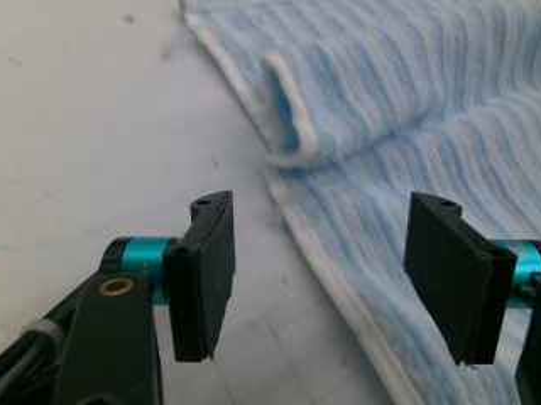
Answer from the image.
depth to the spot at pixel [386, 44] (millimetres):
166
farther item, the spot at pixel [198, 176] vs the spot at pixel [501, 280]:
spot at pixel [198, 176]
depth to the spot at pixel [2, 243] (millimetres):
117
